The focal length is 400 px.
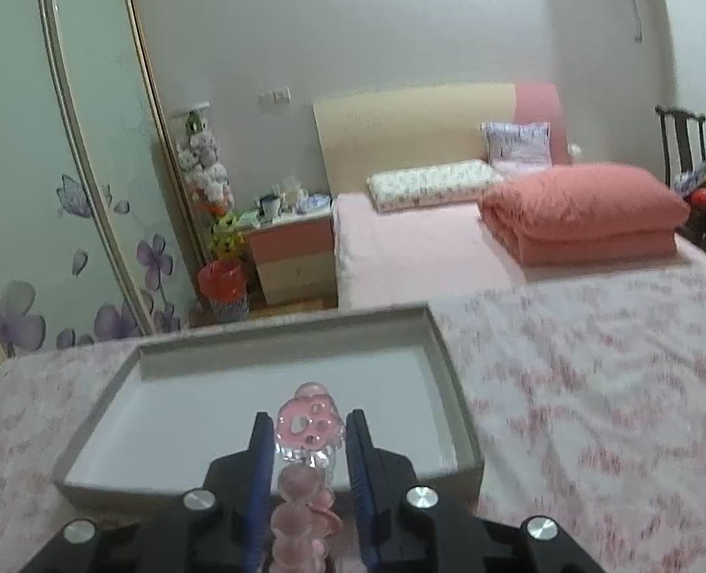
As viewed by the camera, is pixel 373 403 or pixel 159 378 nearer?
pixel 373 403

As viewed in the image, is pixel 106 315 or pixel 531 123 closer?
pixel 106 315

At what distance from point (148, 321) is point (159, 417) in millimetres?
1505

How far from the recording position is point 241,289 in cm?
206.9

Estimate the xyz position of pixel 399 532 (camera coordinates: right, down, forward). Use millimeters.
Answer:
(10, 47, 67)

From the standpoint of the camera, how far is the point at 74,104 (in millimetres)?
1199

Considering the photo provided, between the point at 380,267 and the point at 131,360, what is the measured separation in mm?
1019

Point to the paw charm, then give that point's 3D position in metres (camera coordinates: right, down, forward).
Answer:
(309, 421), at (-0.015, 0.047, 0.133)

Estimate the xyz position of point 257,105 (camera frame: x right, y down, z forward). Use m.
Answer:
(-0.519, -1.049, 2.079)

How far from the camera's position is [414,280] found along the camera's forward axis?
1223 millimetres

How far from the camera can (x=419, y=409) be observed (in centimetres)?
30.8

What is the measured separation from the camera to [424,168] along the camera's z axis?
2.177 m

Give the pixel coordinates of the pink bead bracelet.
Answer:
[306, 520]

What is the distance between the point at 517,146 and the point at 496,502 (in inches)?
86.49

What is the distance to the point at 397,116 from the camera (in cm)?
208.4

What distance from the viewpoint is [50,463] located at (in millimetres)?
283

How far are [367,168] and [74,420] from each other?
6.714ft

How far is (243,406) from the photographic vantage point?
341 millimetres

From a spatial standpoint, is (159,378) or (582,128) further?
(582,128)
